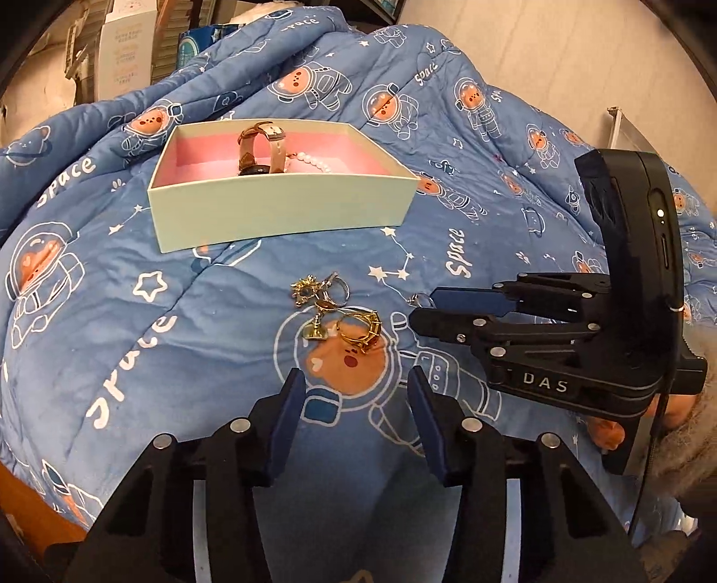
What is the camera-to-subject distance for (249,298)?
0.484ft

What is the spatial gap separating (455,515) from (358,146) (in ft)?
1.070

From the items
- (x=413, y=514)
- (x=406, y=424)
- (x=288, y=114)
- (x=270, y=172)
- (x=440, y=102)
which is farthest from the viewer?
(x=440, y=102)

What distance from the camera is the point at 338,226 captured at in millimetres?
208

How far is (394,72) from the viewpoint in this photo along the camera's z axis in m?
0.317

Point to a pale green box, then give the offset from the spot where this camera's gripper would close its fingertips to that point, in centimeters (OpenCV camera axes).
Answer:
(278, 211), offset (-5.4, -9.6, 4.2)

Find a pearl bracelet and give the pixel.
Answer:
(314, 163)

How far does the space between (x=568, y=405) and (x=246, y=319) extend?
157mm

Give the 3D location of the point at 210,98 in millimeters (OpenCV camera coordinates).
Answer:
(-180, -248, 230)

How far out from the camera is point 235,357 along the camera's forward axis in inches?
4.79

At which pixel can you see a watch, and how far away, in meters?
(261, 148), 0.258 meters

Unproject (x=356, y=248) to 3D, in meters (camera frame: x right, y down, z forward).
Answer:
(-0.001, -0.040, 0.202)

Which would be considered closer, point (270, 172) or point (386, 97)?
point (270, 172)

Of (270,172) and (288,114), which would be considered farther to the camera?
(288,114)

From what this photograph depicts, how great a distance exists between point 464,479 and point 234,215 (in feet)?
0.593

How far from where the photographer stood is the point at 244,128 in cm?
23.0

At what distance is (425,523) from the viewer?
0.088 m

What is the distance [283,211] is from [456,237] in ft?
0.550

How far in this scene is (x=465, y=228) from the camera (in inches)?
10.73

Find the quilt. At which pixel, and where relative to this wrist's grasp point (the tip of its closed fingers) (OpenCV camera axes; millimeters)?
[134, 278], offset (-137, -49, -3)

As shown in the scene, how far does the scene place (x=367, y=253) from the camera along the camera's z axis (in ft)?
0.660
